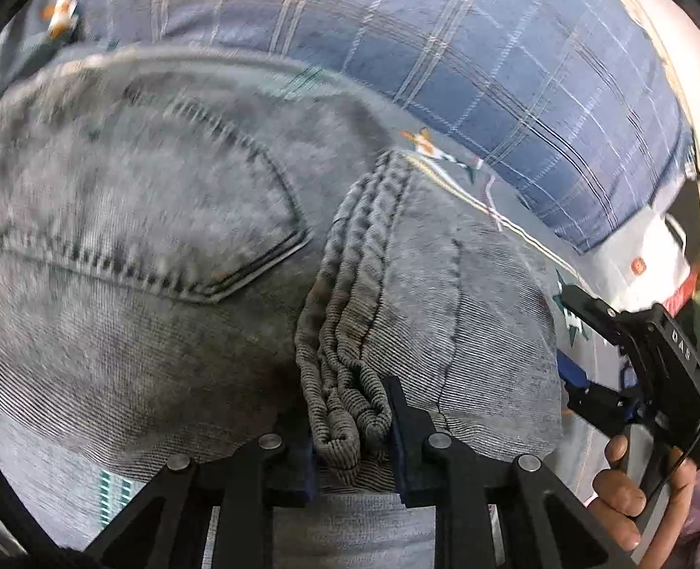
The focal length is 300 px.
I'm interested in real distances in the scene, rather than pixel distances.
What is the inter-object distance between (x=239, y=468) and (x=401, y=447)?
44mm

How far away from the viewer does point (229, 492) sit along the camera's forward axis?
0.053m

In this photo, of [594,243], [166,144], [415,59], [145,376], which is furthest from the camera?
[594,243]

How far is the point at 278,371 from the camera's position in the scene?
0.130m

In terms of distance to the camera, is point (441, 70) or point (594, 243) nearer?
point (441, 70)

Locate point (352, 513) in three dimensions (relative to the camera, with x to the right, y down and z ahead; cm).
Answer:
(0.1, 10.7, 11.1)

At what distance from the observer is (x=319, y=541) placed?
99 mm

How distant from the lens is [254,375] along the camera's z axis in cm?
12.5

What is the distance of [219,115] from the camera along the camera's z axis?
0.599 feet

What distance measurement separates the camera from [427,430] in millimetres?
80

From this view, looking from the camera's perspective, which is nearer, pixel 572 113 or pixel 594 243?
pixel 572 113

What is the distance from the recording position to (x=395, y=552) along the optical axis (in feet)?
0.349

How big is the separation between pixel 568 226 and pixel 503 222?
27.7cm

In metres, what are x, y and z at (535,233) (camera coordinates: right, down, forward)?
(0.235, -0.069, 0.327)

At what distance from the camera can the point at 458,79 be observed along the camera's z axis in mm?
287

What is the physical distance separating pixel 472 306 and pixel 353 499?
11.6 centimetres

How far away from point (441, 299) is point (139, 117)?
0.781 feet

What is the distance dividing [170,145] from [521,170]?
17.40 inches

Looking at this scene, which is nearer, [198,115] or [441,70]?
[198,115]

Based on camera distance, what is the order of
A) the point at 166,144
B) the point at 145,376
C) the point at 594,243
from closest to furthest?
the point at 145,376, the point at 166,144, the point at 594,243

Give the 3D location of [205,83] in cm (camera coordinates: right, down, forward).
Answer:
(-12.4, -17.8, 19.5)

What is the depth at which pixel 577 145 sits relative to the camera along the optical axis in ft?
1.062

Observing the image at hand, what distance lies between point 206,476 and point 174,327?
0.077 metres
